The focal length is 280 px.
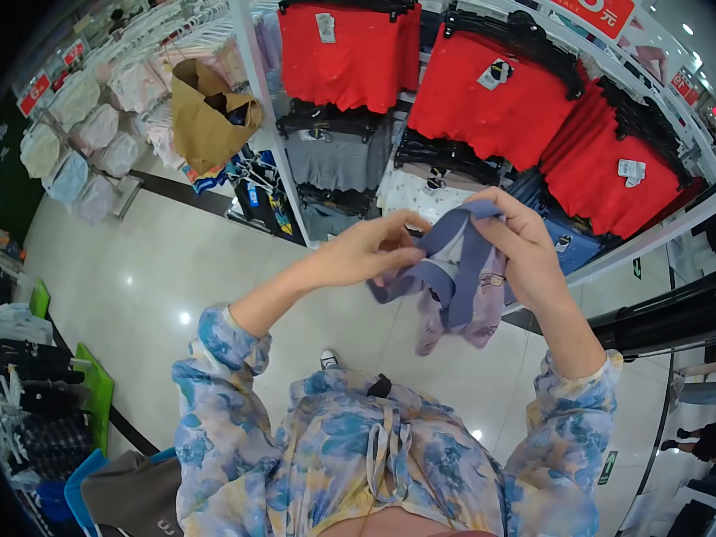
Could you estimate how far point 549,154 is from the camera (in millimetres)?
515

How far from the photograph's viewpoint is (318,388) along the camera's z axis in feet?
1.597

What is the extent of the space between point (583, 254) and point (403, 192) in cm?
63.0

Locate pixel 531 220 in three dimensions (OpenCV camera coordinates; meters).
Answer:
(0.139, -0.041, 0.189)

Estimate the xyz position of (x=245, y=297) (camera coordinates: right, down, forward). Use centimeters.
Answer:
(-12.2, 3.0, 28.0)

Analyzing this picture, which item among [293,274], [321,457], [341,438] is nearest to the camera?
[321,457]

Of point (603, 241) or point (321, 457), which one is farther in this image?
point (603, 241)

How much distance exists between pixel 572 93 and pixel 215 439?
2.356ft

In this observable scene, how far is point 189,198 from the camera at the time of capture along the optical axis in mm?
1846

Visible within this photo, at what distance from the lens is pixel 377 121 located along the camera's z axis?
2.279 feet

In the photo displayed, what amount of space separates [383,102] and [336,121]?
174 millimetres

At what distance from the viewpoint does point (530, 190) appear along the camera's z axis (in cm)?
70.4

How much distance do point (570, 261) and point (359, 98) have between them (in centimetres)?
83.8

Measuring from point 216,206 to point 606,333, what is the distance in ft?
8.657

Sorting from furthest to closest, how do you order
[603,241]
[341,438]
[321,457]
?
[603,241]
[341,438]
[321,457]

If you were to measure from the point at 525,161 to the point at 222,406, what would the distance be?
758 millimetres

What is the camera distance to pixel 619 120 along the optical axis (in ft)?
0.910

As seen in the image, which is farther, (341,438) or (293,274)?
(293,274)

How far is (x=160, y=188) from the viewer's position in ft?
6.640

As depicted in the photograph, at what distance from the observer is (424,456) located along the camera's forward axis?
0.218m

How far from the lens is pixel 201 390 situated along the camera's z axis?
0.833ft

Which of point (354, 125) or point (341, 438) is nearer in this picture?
point (341, 438)

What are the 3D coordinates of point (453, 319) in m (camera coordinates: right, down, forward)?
(0.099, 0.053, 0.270)
